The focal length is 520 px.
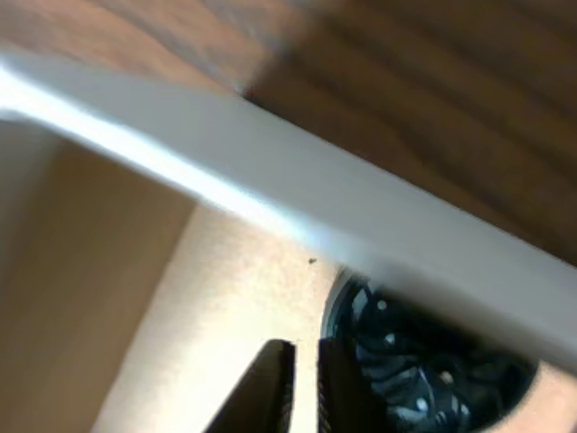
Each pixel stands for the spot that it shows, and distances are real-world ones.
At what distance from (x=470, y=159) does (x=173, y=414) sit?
0.371 ft

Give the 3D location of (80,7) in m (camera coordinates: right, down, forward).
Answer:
(-0.057, -0.057, 0.139)

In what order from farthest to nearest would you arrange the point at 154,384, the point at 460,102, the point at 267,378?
the point at 154,384, the point at 460,102, the point at 267,378

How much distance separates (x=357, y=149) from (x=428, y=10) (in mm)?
41

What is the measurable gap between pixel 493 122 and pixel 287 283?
0.232 ft

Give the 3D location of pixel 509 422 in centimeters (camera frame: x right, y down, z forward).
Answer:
(6.3, 5.8, 14.6)

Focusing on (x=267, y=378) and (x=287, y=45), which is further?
(x=287, y=45)

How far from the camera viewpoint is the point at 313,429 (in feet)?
0.496

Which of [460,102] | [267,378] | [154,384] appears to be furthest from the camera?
[154,384]

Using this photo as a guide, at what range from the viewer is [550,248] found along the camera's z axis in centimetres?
13.7

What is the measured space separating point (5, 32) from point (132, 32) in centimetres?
3.7

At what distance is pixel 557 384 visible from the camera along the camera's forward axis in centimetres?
14.3

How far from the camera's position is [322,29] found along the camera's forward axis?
133 millimetres

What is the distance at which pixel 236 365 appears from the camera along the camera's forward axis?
15.2 cm

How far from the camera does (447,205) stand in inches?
5.27

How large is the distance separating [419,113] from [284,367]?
82 millimetres

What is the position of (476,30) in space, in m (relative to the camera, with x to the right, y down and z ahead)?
(0.049, -0.048, 0.130)

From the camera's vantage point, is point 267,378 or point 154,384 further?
point 154,384

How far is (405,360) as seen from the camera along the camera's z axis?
0.402 feet

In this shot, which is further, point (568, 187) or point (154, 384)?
point (154, 384)

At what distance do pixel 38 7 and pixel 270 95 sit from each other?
0.069m

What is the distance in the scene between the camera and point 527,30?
128mm

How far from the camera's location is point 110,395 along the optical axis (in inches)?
6.19
